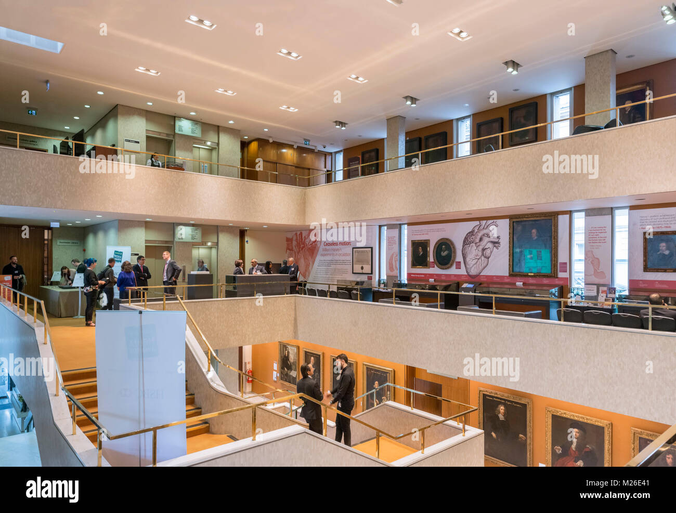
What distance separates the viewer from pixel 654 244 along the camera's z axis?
32.4ft

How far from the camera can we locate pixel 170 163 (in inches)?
520

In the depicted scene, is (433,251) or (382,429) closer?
(382,429)

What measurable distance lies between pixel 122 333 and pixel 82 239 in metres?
15.8

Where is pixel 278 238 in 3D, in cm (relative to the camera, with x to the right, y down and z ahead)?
(-284, -85, 1973)

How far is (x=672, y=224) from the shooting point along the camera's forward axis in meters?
9.68

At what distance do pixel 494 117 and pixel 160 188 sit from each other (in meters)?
11.2

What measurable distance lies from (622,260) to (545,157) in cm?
348

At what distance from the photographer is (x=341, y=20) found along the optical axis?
29.3 ft

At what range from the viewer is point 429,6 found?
8.40m

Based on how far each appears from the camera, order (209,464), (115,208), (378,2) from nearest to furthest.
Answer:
(209,464) < (378,2) < (115,208)

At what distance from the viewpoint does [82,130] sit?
17.4 meters

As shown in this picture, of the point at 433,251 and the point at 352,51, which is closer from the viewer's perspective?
the point at 352,51

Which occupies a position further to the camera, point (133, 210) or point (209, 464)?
point (133, 210)

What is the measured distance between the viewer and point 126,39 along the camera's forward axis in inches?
384

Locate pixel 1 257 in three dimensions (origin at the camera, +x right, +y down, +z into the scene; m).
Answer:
(-13.38, 0.04, 16.30)

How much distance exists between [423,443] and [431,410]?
614 cm

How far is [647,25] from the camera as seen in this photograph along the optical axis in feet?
29.3

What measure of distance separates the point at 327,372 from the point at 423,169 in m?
8.34

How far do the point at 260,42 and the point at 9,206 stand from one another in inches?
298

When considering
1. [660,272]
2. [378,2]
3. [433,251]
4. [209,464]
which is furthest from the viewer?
[433,251]

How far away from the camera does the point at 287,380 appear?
17250mm

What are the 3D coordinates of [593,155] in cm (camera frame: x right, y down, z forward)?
(558, -222, 898)
